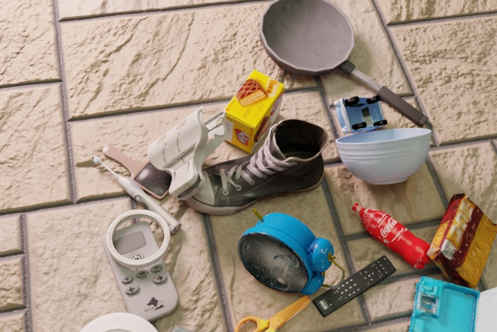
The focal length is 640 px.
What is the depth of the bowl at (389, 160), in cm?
102.2
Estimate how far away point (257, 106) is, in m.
1.032
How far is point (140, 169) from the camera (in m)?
1.021
